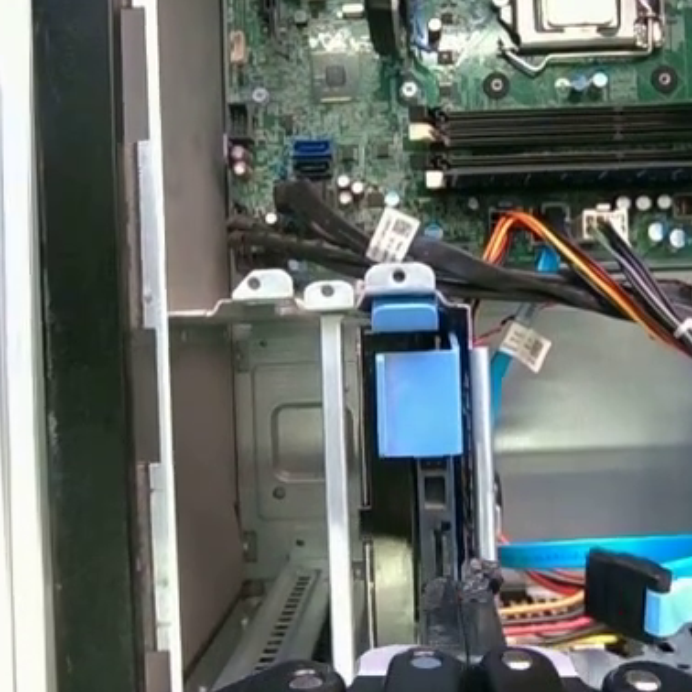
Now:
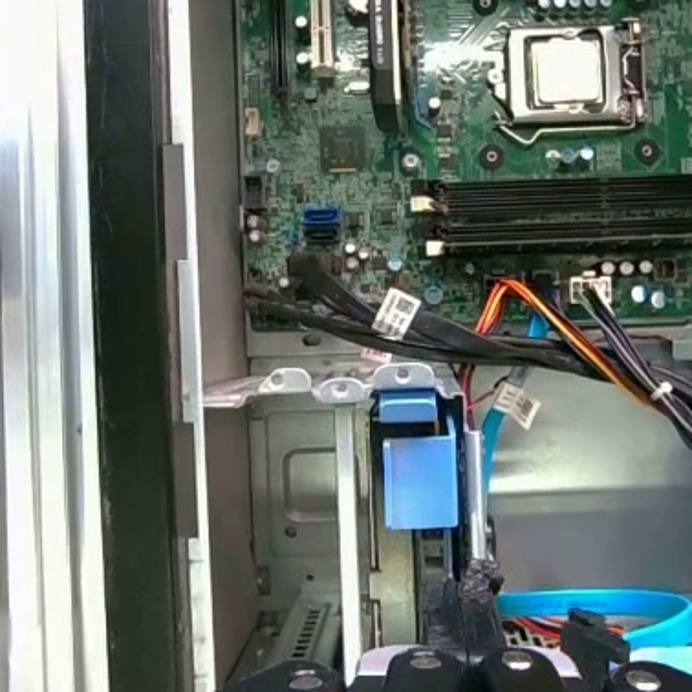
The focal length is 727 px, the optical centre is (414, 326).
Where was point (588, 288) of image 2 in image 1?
[603, 221]
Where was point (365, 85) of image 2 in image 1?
[359, 6]
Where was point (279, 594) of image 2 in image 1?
[266, 561]
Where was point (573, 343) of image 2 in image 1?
[588, 276]
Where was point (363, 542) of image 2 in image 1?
[353, 475]
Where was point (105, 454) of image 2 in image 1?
[51, 363]
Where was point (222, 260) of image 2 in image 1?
[203, 193]
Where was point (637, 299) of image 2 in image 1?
[655, 238]
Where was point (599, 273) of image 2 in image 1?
[614, 207]
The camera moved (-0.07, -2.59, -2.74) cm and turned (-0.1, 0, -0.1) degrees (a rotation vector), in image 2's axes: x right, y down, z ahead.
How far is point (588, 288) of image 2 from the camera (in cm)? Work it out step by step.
Match in image 1: (603, 221)
Lens distortion: small
With the camera's turn undone = (603, 221) rotated by (0.1, 0, 0.1) degrees = (603, 220)
Parallax in y = 220 − 288 = -68 px
Pixels from centre = 220 − 326 = -106 px
Depth = (focal length × move down − pixels from centre × move ahead) / parallax = (727 × (-2.59) − (-106) × (-2.74)) / (-68) = (-1882.93 − 290.44) / (-68) = -2173.37 / (-68) = 32.0 cm
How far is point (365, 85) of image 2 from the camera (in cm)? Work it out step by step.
Match in image 1: (359, 6)
Lens distortion: small
With the camera's turn undone = (359, 6) rotated by (0.1, 0, 0.1) degrees = (360, 4)
Parallax in y = 4 − 85 = -81 px
Pixels from centre = 4 − 326 = -322 px
Depth = (focal length × move down − pixels from centre × move ahead) / parallax = (727 × (-2.59) − (-322) × (-2.74)) / (-81) = (-1882.93 − 882.28) / (-81) = -2765.21 / (-81) = 34.1 cm
